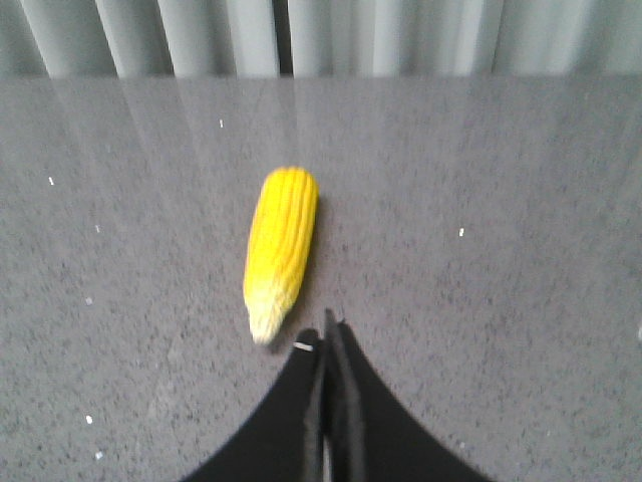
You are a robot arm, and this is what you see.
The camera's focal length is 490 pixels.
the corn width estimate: 4.6 centimetres
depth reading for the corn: 40.8 centimetres
